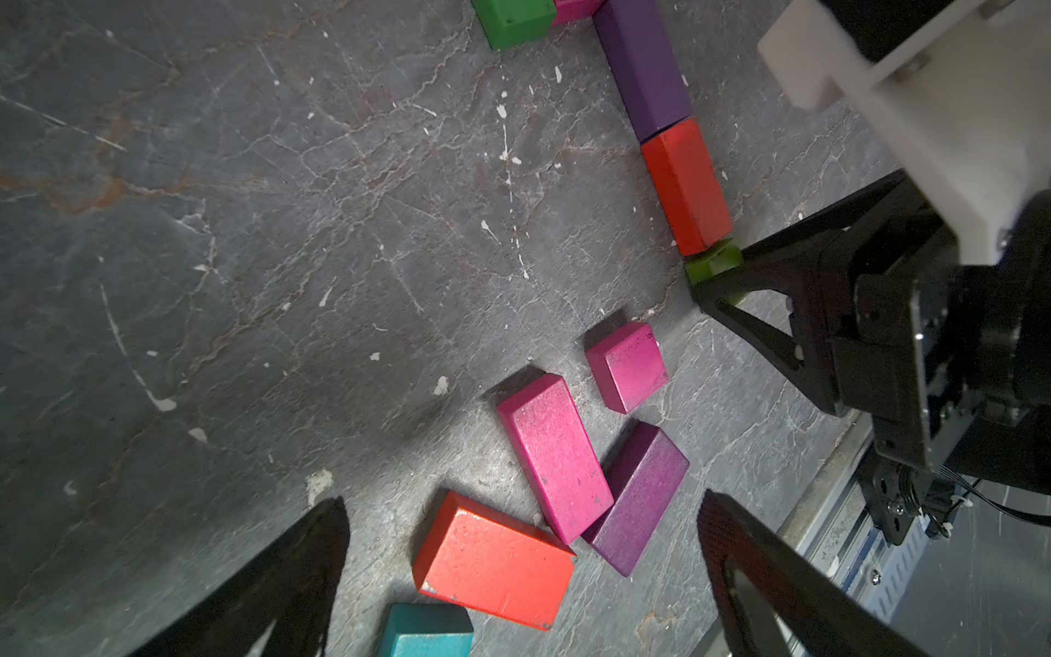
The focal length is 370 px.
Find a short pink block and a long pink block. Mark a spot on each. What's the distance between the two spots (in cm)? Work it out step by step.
Short pink block: pixel (625, 359), depth ~ 16.9 cm
Long pink block: pixel (538, 414), depth ~ 15.0 cm
Offset across the image ~ 4.5 cm
Depth offset = 16.9 - 15.0 = 1.9 cm
Total distance = sqrt(offset across the image**2 + depth offset**2) = sqrt(4.5**2 + 1.9**2) = 4.9 cm
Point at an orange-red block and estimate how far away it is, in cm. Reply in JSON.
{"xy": [490, 564], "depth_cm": 14.0}
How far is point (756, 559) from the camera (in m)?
0.074
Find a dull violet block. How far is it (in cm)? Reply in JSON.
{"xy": [647, 473], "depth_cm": 17.5}
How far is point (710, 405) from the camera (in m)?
0.214
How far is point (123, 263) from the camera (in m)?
0.109
